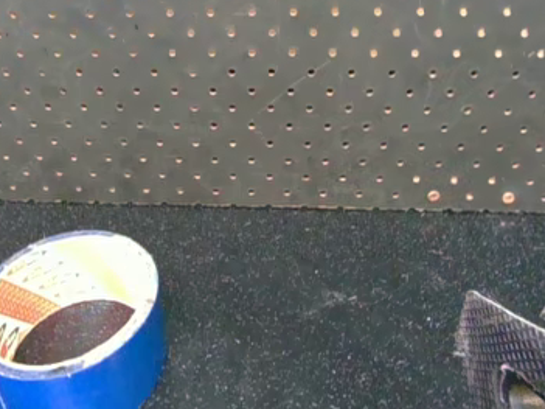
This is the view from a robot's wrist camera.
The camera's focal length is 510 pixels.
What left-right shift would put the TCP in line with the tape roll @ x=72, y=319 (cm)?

That's 9 cm to the left.

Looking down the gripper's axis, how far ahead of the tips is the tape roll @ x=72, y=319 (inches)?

5 in along the approach axis.

